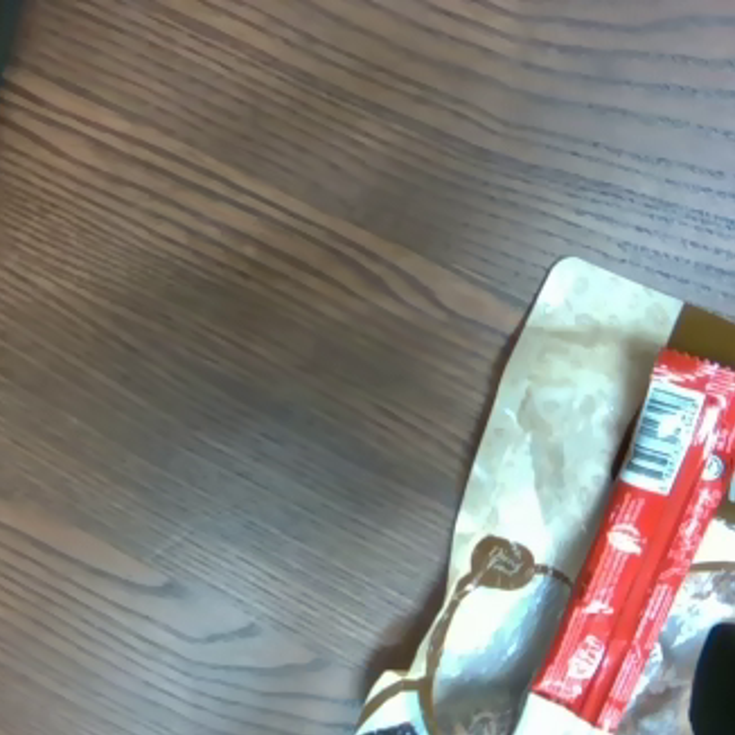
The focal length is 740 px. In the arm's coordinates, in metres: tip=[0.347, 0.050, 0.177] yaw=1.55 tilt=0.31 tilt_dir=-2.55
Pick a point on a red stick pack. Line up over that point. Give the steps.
Red stick pack: pixel (650, 564)
Going straight down, the gripper lands at: (383, 402)
Gap right in the picture ≈ 0.089 m
Gap up in the picture ≈ -0.041 m
Picture right, in the arm's axes = (cos(yaw), sin(yaw)) = (cos(1.55), sin(1.55)) = (0.021, 1.000)
Picture up, in the arm's axes = (-sin(yaw), cos(yaw)) = (-1.000, 0.021)
Move = gap right × picture right + gap up × picture up = 0.089 × (0.021, 1.000) + (-0.041) × (-1.000, 0.021) = (0.043, 0.088) m
Target = tip + move = (0.347, 0.050) + (0.043, 0.088) = (0.390, 0.138) m
Distance to move = √(0.043² + 0.088²) = 0.098 m
Lined up before moving (within 0.02 m)? 0.098 ≥ 0.02, so no
